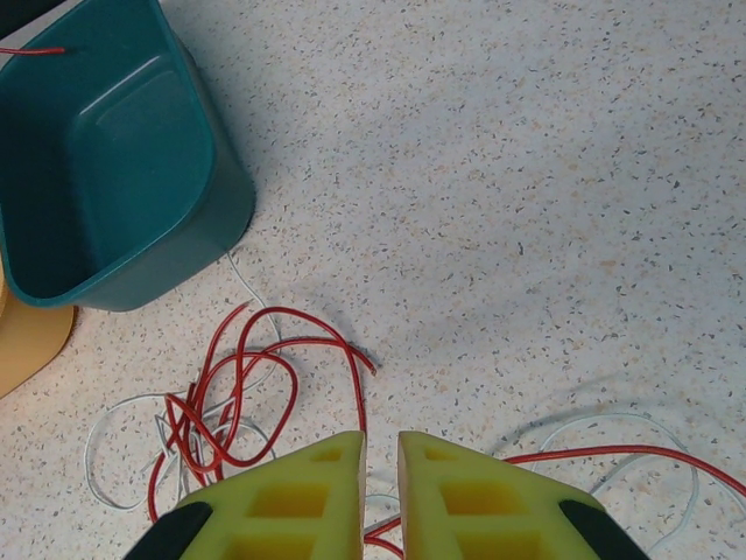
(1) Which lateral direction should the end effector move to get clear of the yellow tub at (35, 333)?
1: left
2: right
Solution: 2
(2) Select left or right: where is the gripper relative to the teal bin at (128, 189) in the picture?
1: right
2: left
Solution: 1
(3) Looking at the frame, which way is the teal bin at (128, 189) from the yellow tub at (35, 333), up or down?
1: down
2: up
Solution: 2
